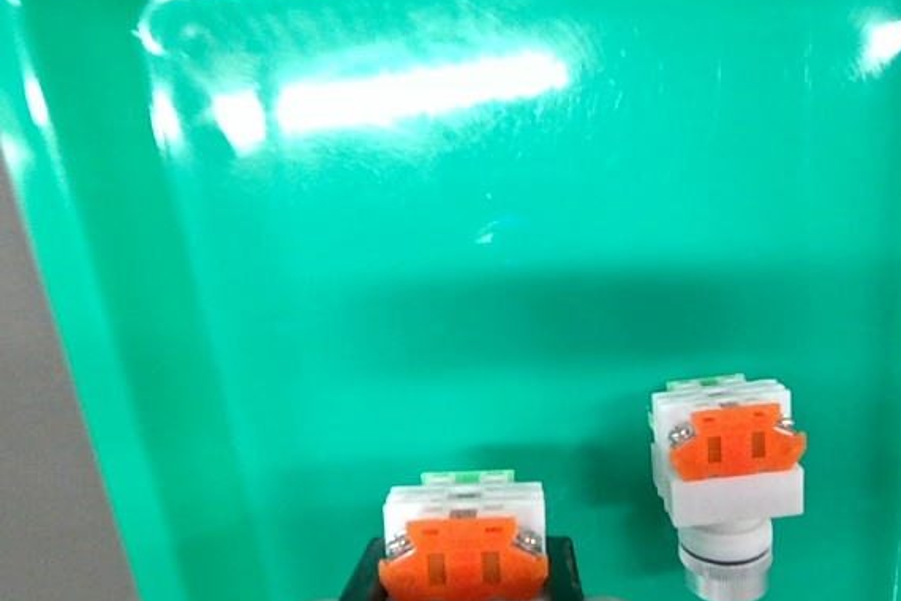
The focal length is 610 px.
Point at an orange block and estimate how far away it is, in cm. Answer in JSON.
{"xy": [468, 559], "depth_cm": 13.4}
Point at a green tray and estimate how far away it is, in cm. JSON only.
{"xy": [370, 234], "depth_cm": 18.1}
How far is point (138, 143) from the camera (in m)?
0.17
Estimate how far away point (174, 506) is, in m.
0.18
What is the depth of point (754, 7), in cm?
16.4
